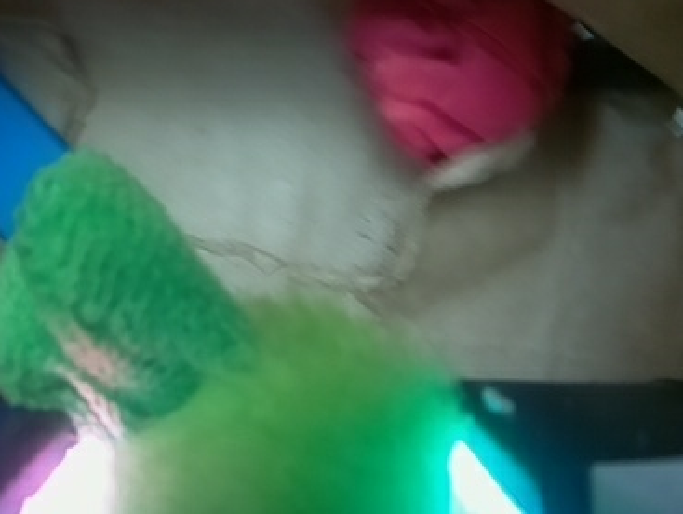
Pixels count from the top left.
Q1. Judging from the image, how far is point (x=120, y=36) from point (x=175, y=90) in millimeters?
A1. 26 mm

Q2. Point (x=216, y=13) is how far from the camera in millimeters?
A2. 187 mm

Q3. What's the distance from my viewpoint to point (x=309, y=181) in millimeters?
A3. 195 mm

